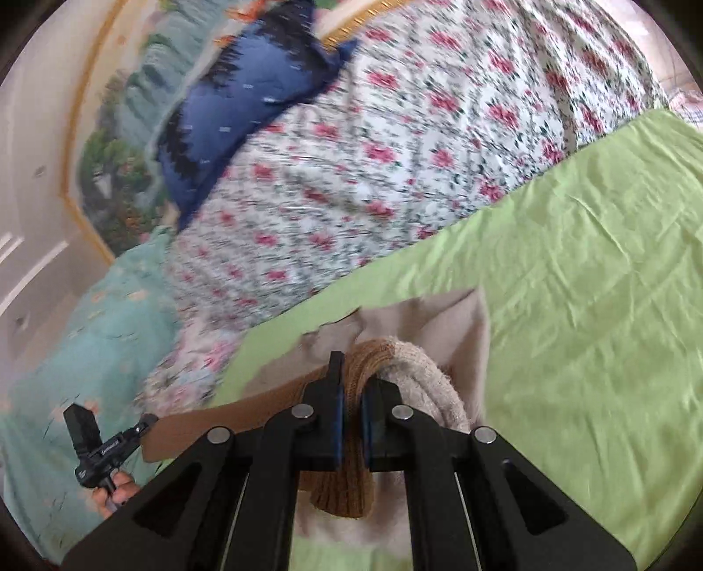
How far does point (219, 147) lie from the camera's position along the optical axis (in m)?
0.449

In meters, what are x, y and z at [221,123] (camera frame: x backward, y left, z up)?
(-0.427, 0.258, 0.338)

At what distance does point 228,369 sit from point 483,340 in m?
0.641

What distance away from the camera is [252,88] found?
0.390 m

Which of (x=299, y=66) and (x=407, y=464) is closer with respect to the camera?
(x=407, y=464)

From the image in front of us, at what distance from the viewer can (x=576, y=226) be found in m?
0.226

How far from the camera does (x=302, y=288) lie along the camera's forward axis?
60.8cm

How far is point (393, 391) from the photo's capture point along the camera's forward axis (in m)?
0.091

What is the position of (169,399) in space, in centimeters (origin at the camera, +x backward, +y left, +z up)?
(-59.4, 50.4, -30.7)

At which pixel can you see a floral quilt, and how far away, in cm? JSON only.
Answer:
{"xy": [395, 153], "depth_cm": 38.7}

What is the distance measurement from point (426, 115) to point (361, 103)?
4.26 inches

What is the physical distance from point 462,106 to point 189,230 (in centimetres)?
65.8

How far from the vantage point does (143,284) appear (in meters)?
0.686

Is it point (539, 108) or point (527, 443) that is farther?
point (539, 108)

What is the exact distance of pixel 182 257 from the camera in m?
0.651

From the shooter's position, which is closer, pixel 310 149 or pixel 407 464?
pixel 407 464

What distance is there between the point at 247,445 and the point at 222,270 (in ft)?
2.024

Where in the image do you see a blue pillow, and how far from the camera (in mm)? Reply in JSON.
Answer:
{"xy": [255, 96], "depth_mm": 397}

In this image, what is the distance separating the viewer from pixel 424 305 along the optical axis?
0.326m
